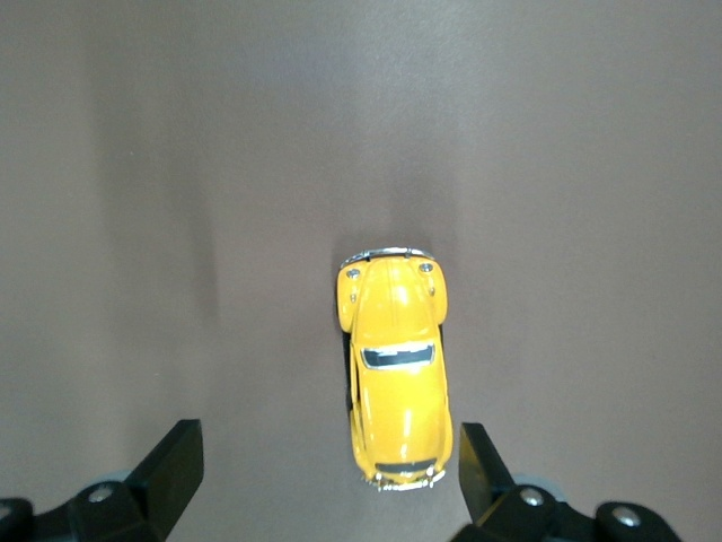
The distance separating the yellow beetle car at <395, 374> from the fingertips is 32 millimetres.
